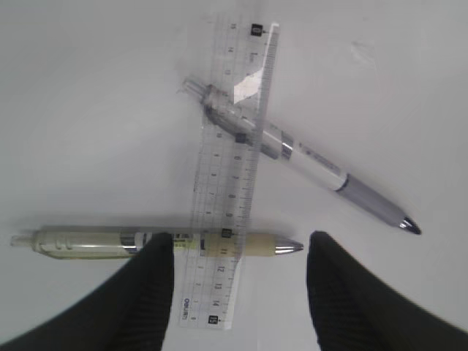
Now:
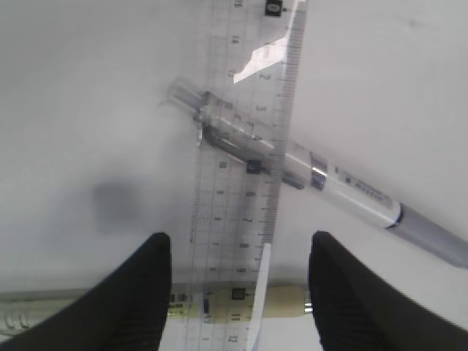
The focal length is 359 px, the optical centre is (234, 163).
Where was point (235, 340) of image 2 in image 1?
[222, 269]
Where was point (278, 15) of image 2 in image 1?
[260, 35]
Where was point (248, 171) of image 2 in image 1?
[236, 141]
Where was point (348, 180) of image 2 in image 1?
[308, 153]
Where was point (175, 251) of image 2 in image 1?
[182, 200]
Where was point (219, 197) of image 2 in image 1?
[215, 158]
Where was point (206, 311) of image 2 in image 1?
[202, 247]
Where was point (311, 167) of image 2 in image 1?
[282, 142]
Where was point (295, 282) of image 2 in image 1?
[268, 229]
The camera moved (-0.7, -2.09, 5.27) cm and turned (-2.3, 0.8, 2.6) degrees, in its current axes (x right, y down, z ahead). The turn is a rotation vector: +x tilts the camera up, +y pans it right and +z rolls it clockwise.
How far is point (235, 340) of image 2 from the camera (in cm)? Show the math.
Same point in image 1: (222, 269)
Lens distortion: small
With the camera's turn undone = (222, 269) rotated by (2.3, -0.8, -2.6) degrees = (222, 254)
Shift in y = 254 - 340 = -86 px
Pixels from centre = 254 - 163 = 91 px
Depth = (focal length * move down - pixels from centre * move ahead) / shift = (359 * (-2.09) - 91 * 5.27) / (-86) = (-750.31 - 479.57) / (-86) = -1229.88 / (-86) = 14.3 cm
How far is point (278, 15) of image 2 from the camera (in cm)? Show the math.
Same point in image 1: (260, 35)
Lens distortion: small
With the camera's turn undone = (260, 35) rotated by (2.3, -0.8, -2.6) degrees = (249, 18)
Shift in x = 249 - 278 = -29 px
Pixels from centre = 249 - 234 = 15 px
Depth = (focal length * move right - pixels from centre * move ahead) / shift = (359 * (-0.7) - 15 * 5.27) / (-29) = (-251.3 - 79.05) / (-29) = -330.35 / (-29) = 11.4 cm
